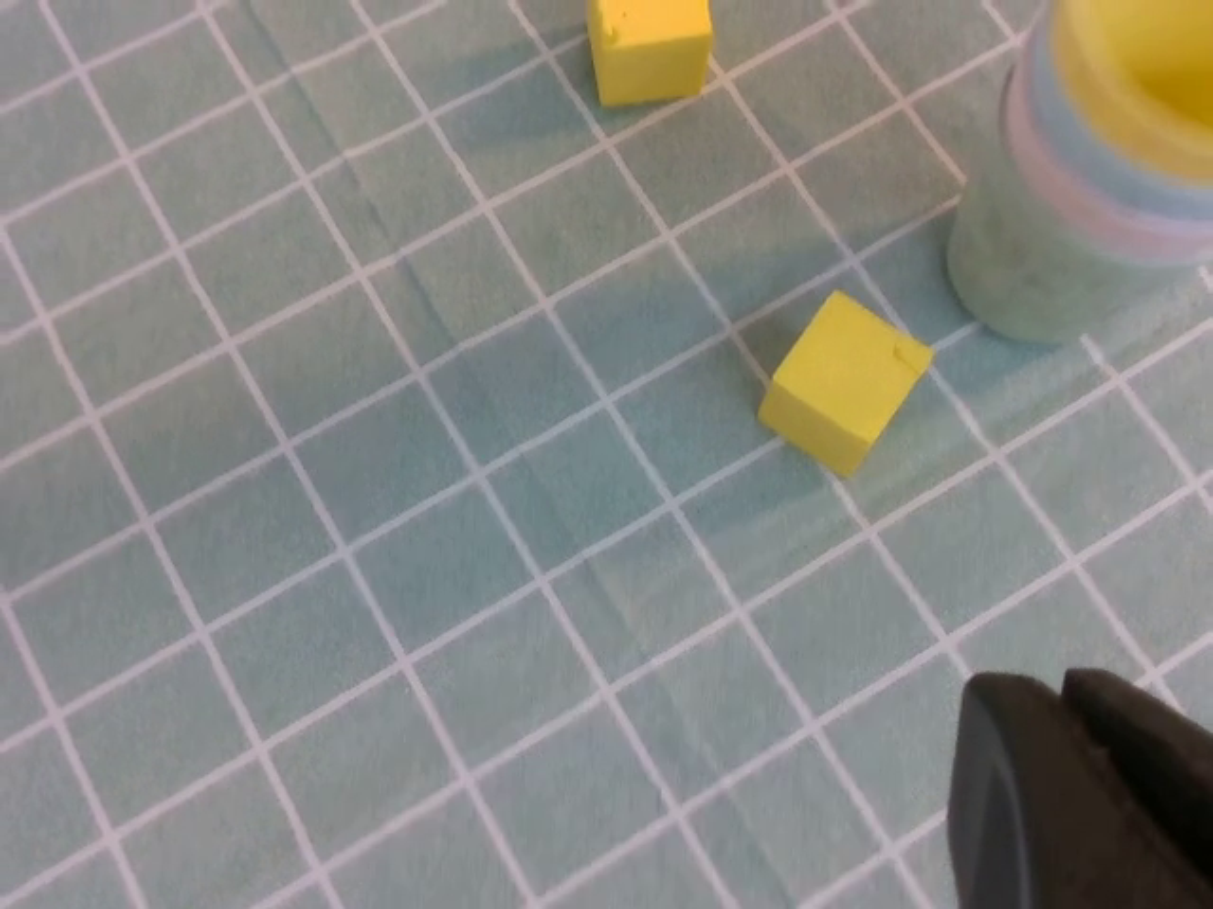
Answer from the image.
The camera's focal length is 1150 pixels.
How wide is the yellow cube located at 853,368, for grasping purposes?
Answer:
Approximately 3.4 centimeters
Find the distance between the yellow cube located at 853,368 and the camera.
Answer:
Approximately 33.5 centimeters
